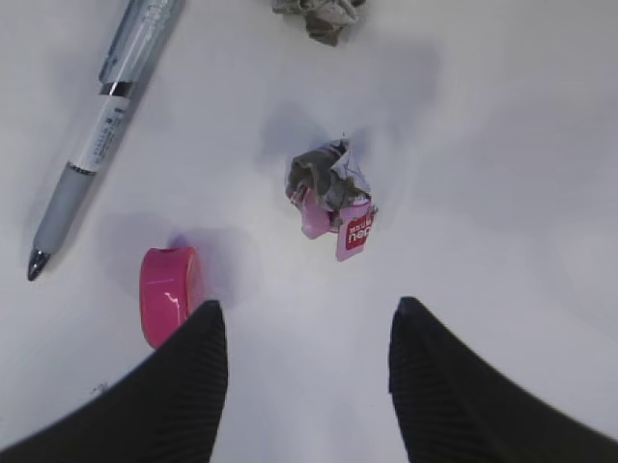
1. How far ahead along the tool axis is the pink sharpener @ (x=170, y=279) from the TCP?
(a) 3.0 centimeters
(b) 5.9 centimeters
(b)
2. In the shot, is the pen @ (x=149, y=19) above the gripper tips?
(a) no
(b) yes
(b)
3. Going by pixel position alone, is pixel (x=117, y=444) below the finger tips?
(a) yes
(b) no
(a)
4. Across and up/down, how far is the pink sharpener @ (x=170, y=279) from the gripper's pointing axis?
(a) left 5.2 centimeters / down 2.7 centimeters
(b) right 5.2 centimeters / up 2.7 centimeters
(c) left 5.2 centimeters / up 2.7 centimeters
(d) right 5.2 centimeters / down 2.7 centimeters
(a)
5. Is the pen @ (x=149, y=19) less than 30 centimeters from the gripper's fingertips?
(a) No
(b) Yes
(b)
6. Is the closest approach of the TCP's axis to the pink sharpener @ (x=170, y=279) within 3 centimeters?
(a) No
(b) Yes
(a)
